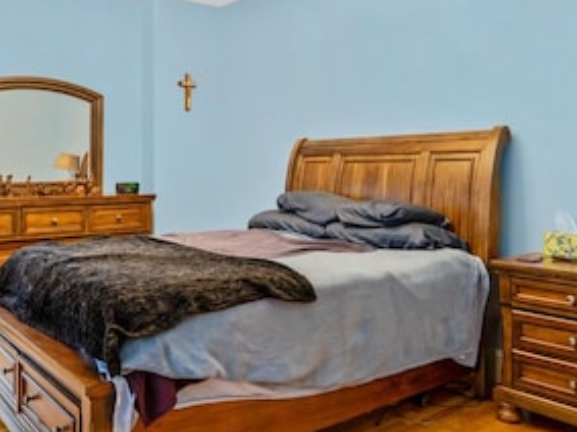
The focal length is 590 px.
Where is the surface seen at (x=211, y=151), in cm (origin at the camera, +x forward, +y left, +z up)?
(538, 73, 58)

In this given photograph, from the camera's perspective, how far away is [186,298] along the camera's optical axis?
76.4 inches

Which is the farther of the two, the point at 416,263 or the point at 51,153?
the point at 51,153

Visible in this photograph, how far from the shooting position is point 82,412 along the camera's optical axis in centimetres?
180

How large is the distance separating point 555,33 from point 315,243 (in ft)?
5.46

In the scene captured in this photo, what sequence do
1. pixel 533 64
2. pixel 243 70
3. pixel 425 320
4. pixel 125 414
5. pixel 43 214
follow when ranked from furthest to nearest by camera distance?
pixel 243 70, pixel 43 214, pixel 533 64, pixel 425 320, pixel 125 414

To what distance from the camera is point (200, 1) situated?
5.30 metres

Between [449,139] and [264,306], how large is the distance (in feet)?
6.45

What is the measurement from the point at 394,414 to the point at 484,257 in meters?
0.98

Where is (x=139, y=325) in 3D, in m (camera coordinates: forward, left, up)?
(1.80, 0.47, -0.34)

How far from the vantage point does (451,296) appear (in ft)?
9.87

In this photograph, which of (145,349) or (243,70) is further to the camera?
(243,70)

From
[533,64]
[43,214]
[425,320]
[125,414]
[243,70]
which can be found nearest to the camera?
[125,414]

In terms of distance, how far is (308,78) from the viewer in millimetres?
4626

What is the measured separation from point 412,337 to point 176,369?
1.29 meters

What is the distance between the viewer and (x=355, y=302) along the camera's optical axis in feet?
8.22

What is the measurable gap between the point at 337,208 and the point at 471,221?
2.45 feet

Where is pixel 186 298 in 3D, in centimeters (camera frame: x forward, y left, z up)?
(194, 35, -27)

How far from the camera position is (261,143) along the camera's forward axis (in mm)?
5049

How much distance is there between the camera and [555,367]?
284 cm

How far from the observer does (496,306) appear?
11.2 ft

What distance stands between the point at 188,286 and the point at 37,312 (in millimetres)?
746

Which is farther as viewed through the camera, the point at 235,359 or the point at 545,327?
the point at 545,327
